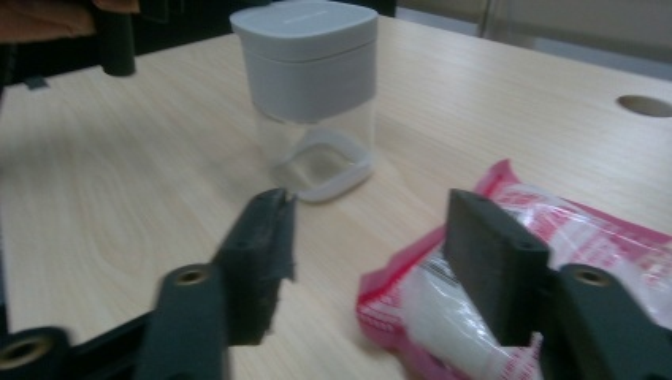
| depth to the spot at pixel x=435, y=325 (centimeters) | 14.3 |
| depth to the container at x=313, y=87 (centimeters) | 19.1 |
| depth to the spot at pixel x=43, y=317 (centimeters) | 18.5 |
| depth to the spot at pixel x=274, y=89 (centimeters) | 19.7 |
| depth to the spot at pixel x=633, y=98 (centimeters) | 35.2 |
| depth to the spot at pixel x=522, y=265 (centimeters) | 6.8 |
